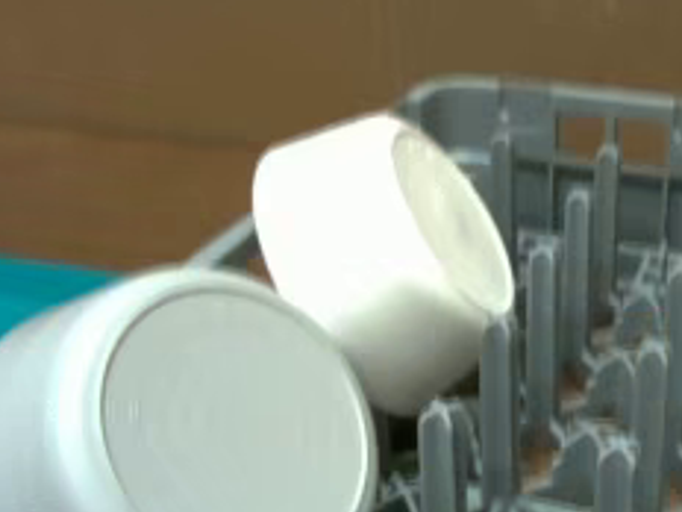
At what distance from the camera does the white bowl at (192,442) appear? approx. 0.256 m
Work out whether the spot at (7,136) or the spot at (595,136) is the more distant one. the spot at (7,136)
How far off is the white bowl at (192,442) from the spot at (304,354)? approx. 0.048 m
